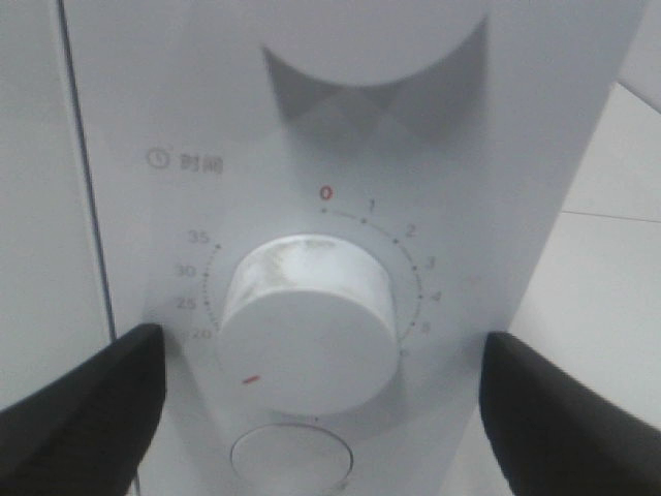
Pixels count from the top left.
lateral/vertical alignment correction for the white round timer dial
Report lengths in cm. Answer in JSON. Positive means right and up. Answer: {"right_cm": -0.5, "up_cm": 1.9}
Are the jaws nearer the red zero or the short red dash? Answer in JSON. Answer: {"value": "short red dash"}
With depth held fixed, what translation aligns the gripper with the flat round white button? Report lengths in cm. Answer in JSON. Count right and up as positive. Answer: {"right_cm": -1.1, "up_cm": -3.9}
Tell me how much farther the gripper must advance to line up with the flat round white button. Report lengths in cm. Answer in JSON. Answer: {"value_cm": 1.2}
